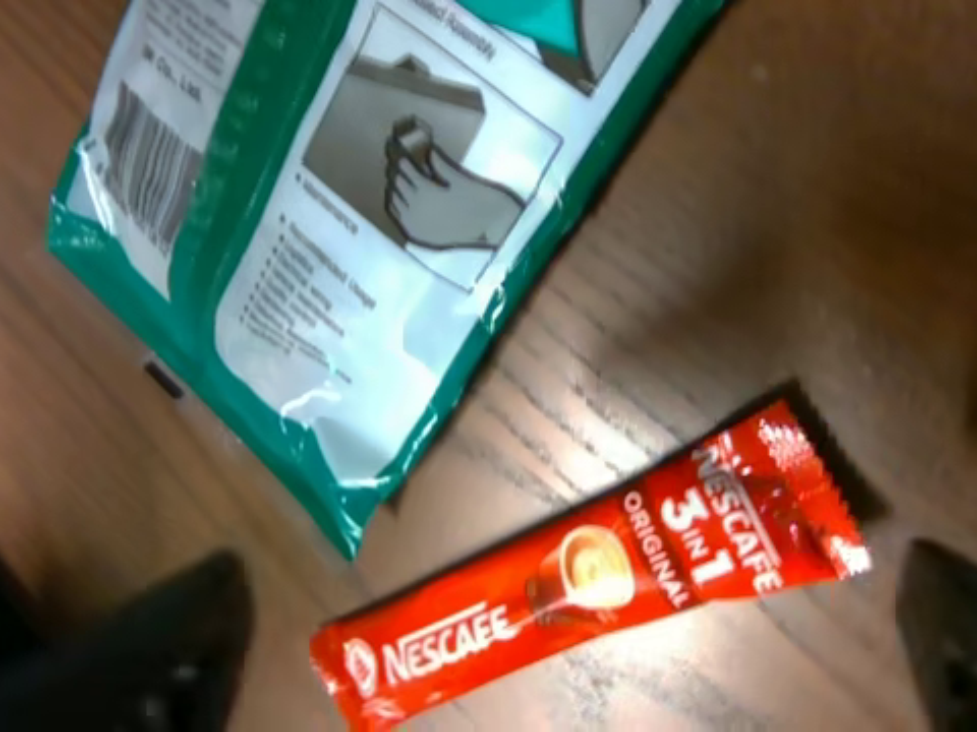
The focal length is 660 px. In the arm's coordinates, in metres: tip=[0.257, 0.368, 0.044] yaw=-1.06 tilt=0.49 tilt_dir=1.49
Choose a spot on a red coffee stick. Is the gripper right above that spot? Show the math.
Red coffee stick: at (725, 527)
Spot straight below the gripper: (651, 504)
Gap right in the image ~ 0.015 m
Gap up in the image ~ -0.002 m
Image right, in the arm's axes = (cos(yaw), sin(yaw)) = (cos(-1.06), sin(-1.06)) = (0.489, -0.872)
Image up, in the arm's axes = (-sin(yaw), cos(yaw)) = (0.872, 0.489)
Move = gap right * image right + gap up * image up = 0.015 * (0.489, -0.872) + (-0.002) * (0.872, 0.489) = (0.006, -0.014) m
Target = tip + move = (0.257, 0.368) + (0.006, -0.014) = (0.263, 0.354) m
Distance to move = sqrt(0.006**2 + (-0.014)**2) = 0.015 m
Lined up (within 0.02 m)? 0.015 < 0.02, so yes
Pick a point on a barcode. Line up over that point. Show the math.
Barcode: at (155, 161)
Spot straight below the gripper: (651, 504)
Gap right in the image ~ -0.130 m
Gap up in the image ~ 0.072 m
Image right, in the arm's axes = (cos(yaw), sin(yaw)) = (cos(-1.06), sin(-1.06)) = (0.489, -0.872)
Image up, in the arm's axes = (-sin(yaw), cos(yaw)) = (0.872, 0.489)
Move = gap right * image right + gap up * image up = -0.130 * (0.489, -0.872) + 0.072 * (0.872, 0.489) = (-0.001, 0.149) m
Target = tip + move = (0.257, 0.368) + (-0.001, 0.149) = (0.256, 0.517) m
Distance to move = sqrt((-0.001)**2 + 0.149**2) = 0.149 m
Lined up to begin with (within 0.02 m)? 0.149 >= 0.02, so no
